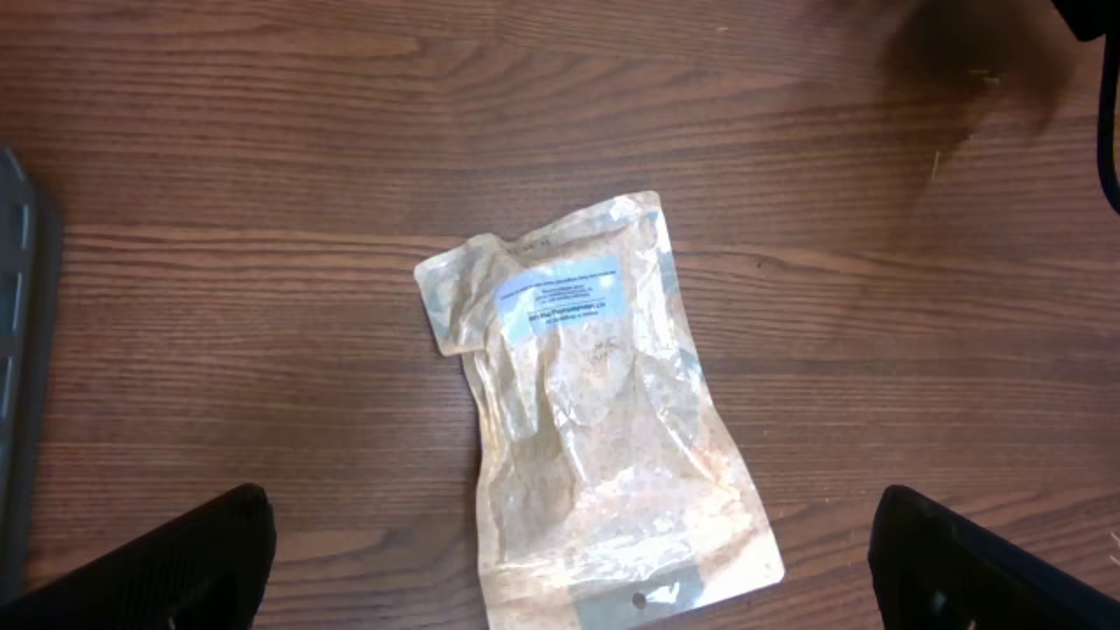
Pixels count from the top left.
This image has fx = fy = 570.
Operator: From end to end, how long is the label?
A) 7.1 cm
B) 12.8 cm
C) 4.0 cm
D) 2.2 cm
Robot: A
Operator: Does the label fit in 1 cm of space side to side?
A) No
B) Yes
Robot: A
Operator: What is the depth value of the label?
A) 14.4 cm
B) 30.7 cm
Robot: B
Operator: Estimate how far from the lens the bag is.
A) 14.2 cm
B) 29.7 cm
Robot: B
